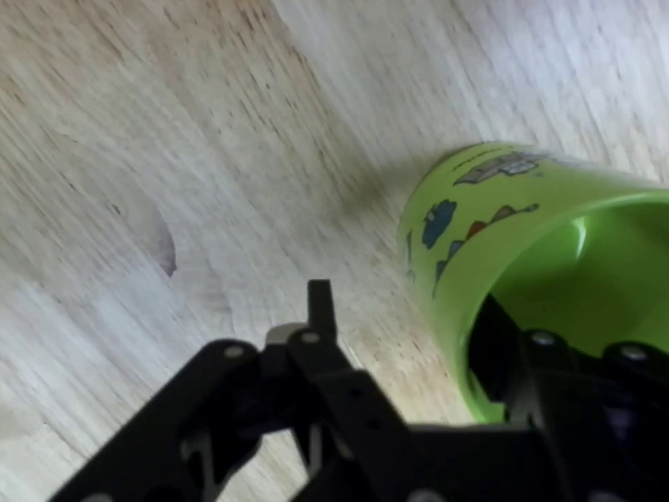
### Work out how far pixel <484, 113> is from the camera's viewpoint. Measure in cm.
21.2 centimetres

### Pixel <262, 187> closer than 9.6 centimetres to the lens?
nope

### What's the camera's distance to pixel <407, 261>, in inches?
8.0 inches

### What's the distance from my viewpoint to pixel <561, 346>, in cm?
12.7 centimetres

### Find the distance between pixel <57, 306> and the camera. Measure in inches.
9.0 inches

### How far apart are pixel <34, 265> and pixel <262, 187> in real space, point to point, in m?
0.109 metres

